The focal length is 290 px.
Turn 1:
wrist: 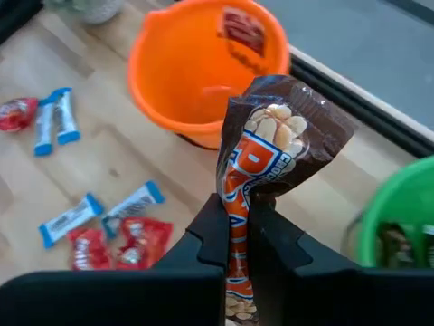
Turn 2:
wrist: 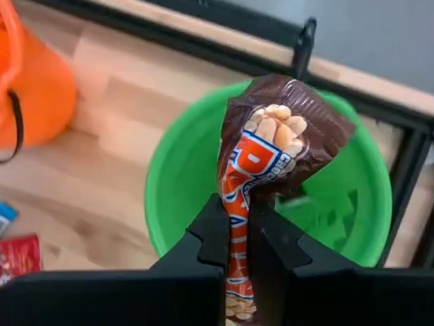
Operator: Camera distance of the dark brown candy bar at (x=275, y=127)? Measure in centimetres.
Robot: 9.0
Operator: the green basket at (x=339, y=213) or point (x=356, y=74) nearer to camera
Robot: green basket at (x=339, y=213)
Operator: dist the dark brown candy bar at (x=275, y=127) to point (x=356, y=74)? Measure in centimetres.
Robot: 27.7
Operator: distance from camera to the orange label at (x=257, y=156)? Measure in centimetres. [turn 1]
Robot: 8.9
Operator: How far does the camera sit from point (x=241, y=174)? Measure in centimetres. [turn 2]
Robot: 9.1
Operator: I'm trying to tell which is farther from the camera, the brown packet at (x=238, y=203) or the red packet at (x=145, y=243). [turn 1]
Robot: red packet
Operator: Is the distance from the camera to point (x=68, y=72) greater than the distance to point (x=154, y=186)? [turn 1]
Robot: yes
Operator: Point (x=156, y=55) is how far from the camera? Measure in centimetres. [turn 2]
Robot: 34.8
